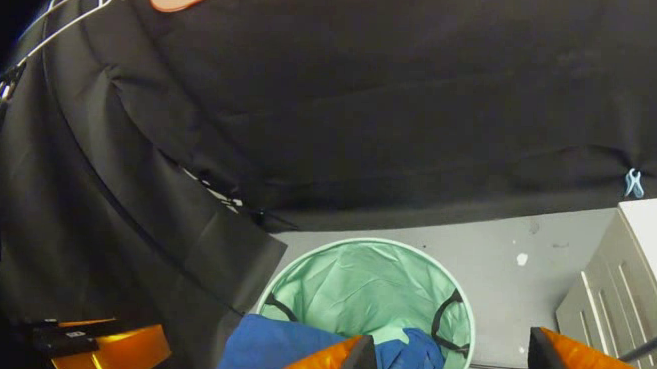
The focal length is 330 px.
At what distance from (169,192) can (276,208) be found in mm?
445

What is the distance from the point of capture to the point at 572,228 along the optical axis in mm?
1053

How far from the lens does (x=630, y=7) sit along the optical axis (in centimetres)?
47.2

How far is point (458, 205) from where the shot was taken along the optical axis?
1213mm

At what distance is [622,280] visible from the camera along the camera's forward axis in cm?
35.9

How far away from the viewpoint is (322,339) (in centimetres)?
55.8

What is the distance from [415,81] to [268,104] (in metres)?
0.427

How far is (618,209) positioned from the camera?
38.1cm

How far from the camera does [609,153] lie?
86.3cm

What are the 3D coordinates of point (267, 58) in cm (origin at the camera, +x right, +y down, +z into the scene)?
(-19.1, -37.9, 81.1)

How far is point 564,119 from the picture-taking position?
0.825m

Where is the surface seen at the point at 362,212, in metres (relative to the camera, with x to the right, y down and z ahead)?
(0.134, 0.126, 1.270)

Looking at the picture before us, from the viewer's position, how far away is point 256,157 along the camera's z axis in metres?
1.078

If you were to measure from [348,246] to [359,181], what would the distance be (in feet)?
1.615

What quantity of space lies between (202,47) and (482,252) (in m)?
1.282

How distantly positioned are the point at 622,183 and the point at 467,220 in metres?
0.731

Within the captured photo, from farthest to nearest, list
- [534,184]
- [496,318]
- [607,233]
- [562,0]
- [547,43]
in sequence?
[534,184]
[496,318]
[547,43]
[562,0]
[607,233]

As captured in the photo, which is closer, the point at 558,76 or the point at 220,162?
the point at 558,76

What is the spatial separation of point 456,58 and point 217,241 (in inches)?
43.19

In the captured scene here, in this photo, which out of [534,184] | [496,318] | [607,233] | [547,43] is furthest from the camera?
[534,184]

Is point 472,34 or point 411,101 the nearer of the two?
point 472,34

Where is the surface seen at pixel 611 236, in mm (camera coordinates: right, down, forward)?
(510, 106, 413)
